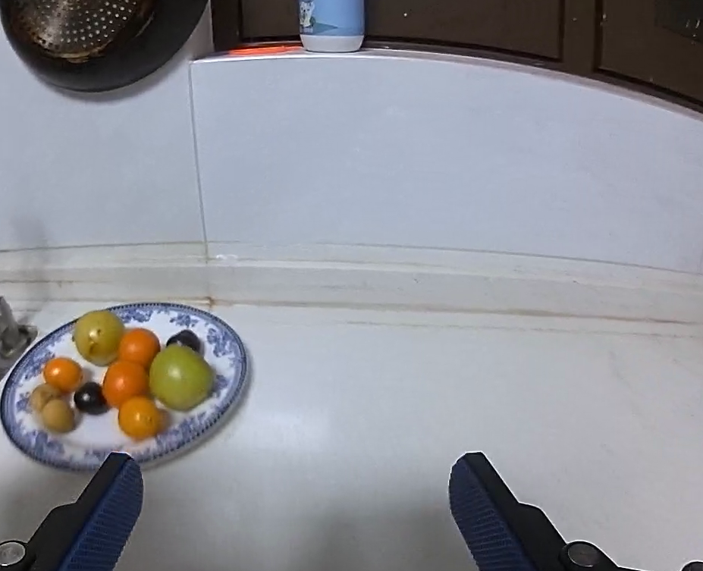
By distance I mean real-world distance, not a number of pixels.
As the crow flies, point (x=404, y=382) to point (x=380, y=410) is 0.04 metres.
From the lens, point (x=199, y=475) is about 0.28 metres away.
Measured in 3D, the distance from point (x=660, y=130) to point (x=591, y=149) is 0.09 metres.
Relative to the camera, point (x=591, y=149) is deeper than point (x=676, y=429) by 0.08 metres.
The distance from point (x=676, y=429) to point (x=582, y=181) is 0.25 metres.
